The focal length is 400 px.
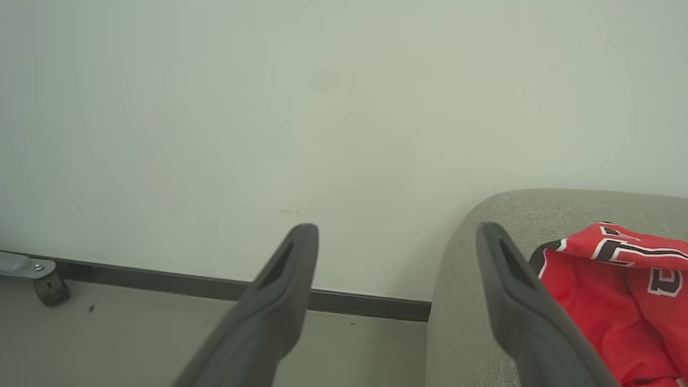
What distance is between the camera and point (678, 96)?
0.393m

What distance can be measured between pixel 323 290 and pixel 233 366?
0.644m

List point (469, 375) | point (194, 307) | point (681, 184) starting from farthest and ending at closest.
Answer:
point (194, 307) → point (681, 184) → point (469, 375)

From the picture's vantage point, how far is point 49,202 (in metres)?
0.727

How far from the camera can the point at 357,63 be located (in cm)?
47.9

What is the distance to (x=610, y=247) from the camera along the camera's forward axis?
0.185 metres

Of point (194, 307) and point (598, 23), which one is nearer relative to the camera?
point (598, 23)

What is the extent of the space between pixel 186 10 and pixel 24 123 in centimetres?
33.7

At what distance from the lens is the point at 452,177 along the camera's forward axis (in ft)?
1.714

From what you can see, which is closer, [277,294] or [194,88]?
[277,294]

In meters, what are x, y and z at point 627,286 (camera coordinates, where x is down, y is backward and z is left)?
(0.052, -0.198, -0.159)

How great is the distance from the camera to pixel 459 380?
294mm

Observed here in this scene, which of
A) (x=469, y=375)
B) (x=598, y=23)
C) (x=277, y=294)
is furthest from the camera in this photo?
(x=598, y=23)

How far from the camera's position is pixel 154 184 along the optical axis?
2.148 feet

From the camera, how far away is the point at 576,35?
1.301ft

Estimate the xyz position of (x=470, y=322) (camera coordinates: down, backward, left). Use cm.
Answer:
(11.0, -32.0, -10.7)

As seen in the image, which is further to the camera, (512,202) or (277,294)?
(512,202)

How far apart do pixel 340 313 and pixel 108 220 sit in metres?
0.417

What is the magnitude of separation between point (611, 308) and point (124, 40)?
593mm

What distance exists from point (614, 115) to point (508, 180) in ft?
0.477

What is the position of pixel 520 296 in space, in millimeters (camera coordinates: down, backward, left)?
(21, -77, -37)

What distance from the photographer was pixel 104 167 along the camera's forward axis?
65.9 cm

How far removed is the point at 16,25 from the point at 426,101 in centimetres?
52.6
